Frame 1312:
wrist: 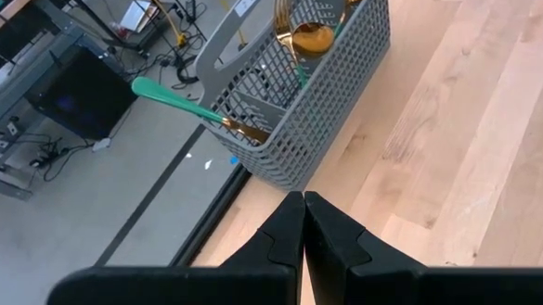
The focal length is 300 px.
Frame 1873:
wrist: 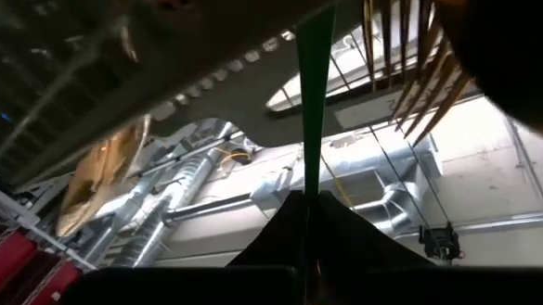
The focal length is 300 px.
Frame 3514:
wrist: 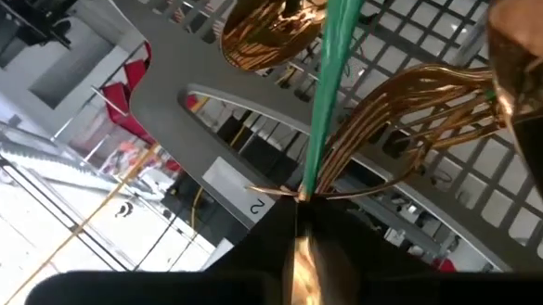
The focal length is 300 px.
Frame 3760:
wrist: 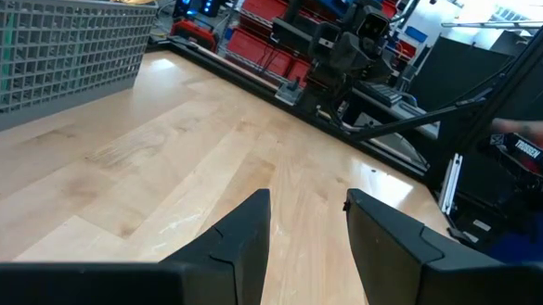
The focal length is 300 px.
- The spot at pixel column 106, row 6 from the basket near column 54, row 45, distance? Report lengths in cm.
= 7.3
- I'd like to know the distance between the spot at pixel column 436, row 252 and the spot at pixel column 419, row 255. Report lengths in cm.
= 0.4
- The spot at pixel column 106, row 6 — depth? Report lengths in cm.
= 33.4
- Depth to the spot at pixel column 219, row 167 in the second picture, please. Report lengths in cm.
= 453.9
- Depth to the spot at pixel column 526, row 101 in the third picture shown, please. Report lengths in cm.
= 6.7
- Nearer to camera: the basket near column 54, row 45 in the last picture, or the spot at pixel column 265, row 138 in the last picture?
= basket near column 54, row 45 in the last picture
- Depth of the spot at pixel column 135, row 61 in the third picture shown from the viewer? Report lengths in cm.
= 335.3
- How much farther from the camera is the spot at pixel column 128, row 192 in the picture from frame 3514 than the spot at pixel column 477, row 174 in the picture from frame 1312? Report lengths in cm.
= 291.3
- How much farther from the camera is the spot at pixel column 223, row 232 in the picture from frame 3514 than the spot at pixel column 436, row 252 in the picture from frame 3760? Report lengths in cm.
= 237.5
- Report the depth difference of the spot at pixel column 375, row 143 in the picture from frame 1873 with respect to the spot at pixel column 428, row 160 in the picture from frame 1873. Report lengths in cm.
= 44.4
